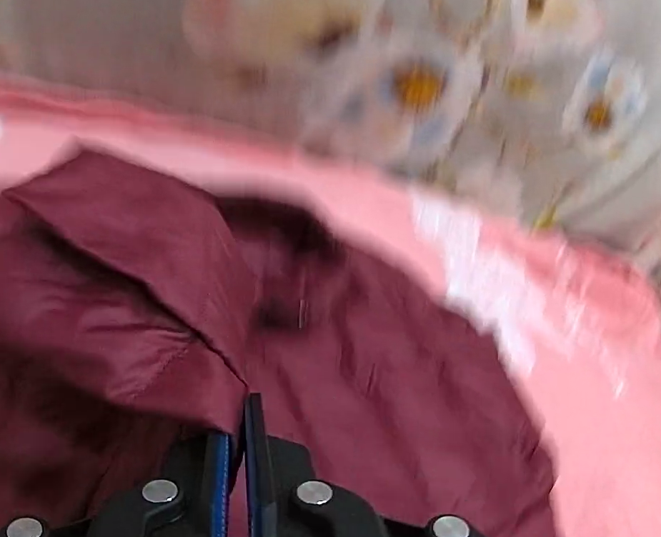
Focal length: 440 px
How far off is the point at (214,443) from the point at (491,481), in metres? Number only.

0.18

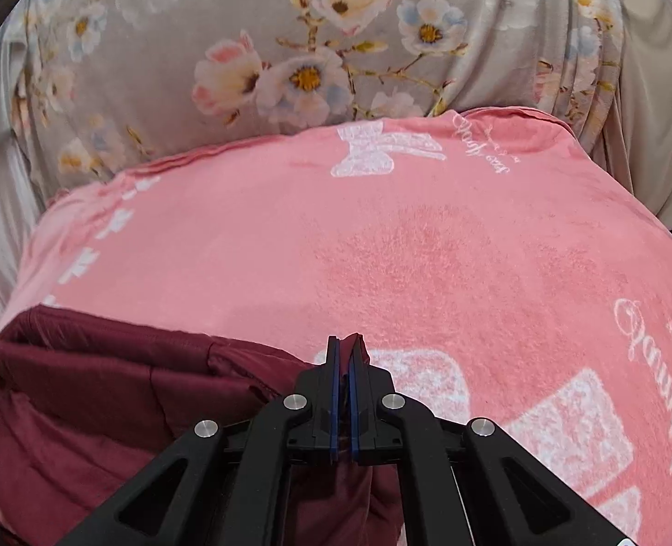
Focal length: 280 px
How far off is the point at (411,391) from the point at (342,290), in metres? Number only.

0.11

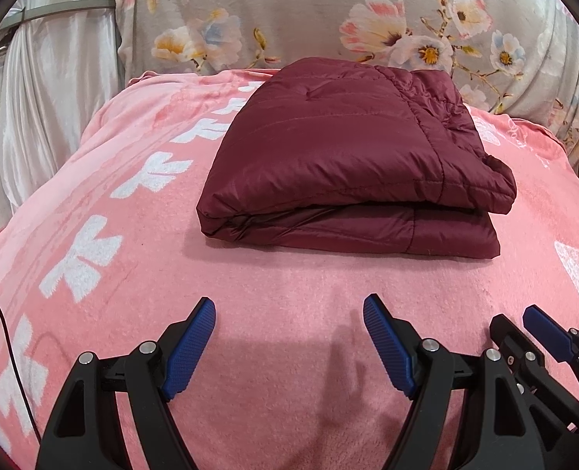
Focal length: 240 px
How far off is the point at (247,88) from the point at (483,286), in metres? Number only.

0.65

